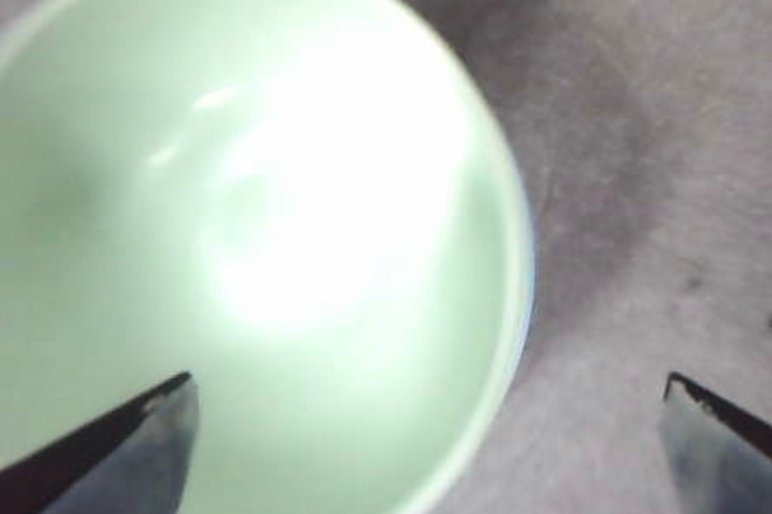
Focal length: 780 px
How far should I advance the hand so its fingertips are level with the pale green bowl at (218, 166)?
1) 11.7cm
2) 19.4cm
-> 1
Is my end effector aligned on the pale green bowl inside 4.7cm?
1) No
2) Yes
-> 1
